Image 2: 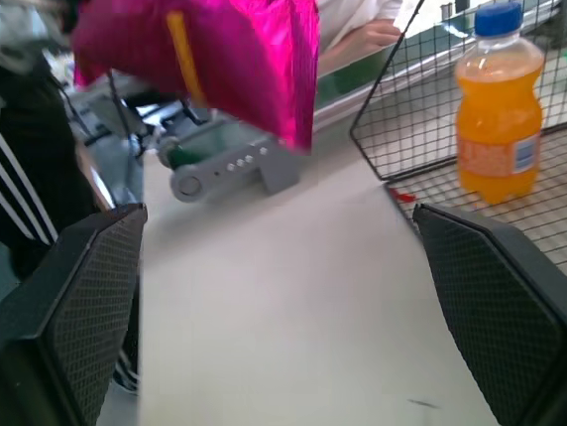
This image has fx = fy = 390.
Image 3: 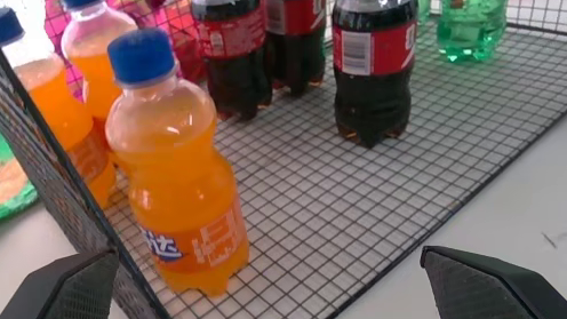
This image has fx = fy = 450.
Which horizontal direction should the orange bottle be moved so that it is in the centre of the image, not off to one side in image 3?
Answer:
right
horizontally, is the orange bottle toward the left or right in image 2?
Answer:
right
